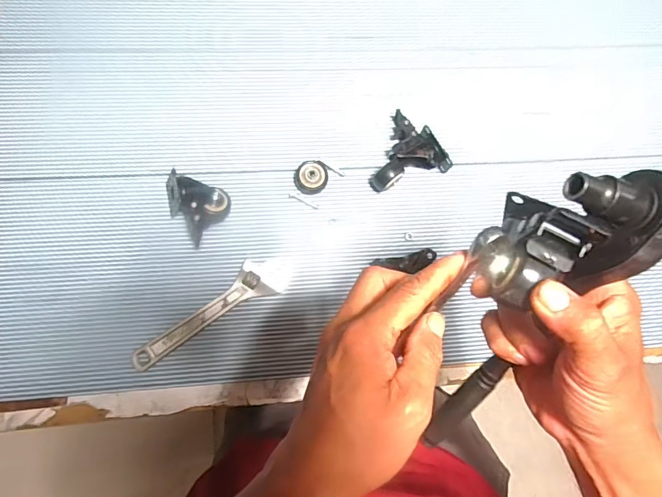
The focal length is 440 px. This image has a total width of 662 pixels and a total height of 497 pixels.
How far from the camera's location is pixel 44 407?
0.50 m

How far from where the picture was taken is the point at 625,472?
247mm

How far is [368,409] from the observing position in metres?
0.23

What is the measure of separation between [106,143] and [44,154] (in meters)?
0.08

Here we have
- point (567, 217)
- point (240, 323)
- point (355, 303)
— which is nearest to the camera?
point (567, 217)

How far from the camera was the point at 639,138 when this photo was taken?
0.75 m

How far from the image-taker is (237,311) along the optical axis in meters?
0.50

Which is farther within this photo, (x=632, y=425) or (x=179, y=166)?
(x=179, y=166)

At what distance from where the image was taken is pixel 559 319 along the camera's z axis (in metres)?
0.22

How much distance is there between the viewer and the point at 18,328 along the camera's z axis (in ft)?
1.66

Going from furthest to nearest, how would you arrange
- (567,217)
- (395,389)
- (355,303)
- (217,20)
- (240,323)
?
(217,20)
(240,323)
(355,303)
(395,389)
(567,217)

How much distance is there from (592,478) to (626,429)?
0.142ft

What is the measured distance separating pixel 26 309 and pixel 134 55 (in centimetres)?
36.7

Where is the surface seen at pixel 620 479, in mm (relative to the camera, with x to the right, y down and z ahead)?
(165, 132, 248)

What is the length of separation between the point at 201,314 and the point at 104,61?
0.38m

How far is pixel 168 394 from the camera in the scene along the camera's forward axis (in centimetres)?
51.0

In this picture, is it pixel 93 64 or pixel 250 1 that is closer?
pixel 93 64

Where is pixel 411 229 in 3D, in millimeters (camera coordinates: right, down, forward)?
(99, -24, 530)

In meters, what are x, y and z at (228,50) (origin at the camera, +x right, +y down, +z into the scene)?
(-0.157, -0.306, 0.671)

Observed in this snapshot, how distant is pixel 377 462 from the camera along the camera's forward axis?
0.740 feet

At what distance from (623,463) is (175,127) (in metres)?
0.66

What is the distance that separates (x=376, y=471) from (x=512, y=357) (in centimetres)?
11.5
